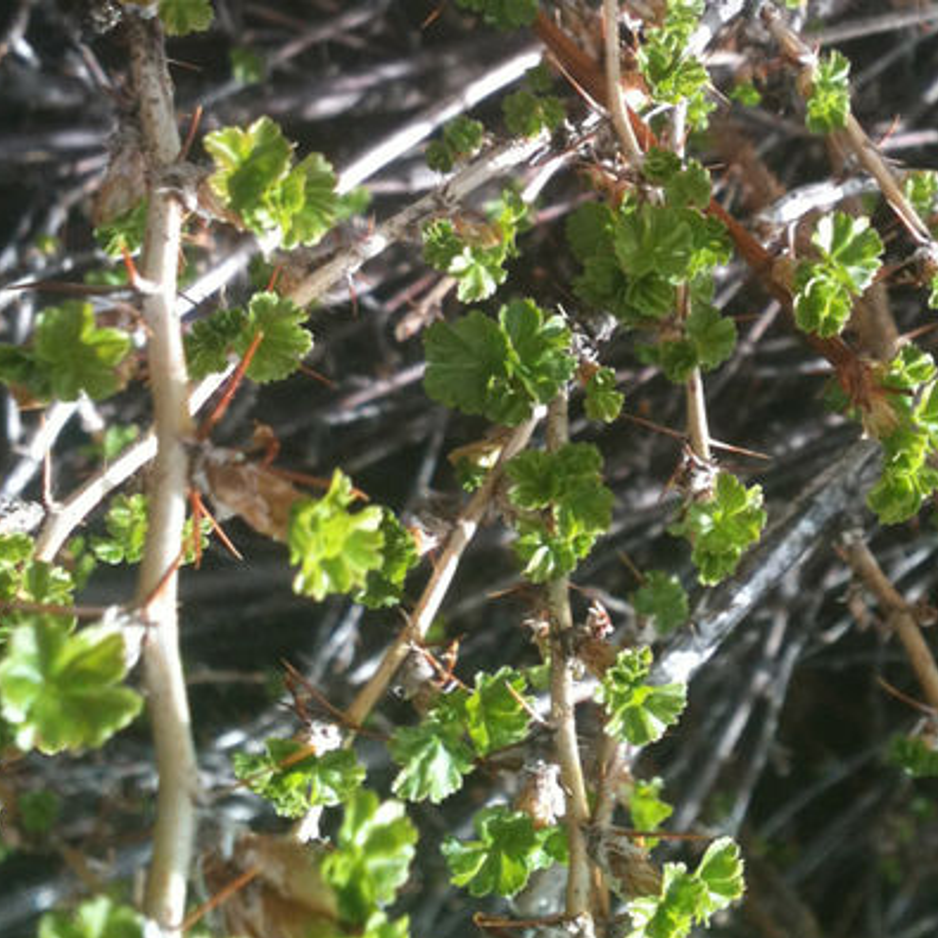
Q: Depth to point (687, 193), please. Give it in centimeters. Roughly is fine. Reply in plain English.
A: Relative to the camera, point (687, 193) sits at a depth of 32 centimeters.
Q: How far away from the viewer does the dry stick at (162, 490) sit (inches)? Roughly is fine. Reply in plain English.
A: Measured from the camera, the dry stick at (162, 490) is 10 inches away.
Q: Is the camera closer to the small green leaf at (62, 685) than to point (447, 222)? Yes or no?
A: yes
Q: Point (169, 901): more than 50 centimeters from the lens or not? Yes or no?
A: no
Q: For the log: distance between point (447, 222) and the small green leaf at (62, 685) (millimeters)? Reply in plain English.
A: The straight-line distance between point (447, 222) and the small green leaf at (62, 685) is 122 millimeters.
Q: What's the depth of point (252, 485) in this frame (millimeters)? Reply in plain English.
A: In this image, the depth of point (252, 485) is roughly 259 millimeters.
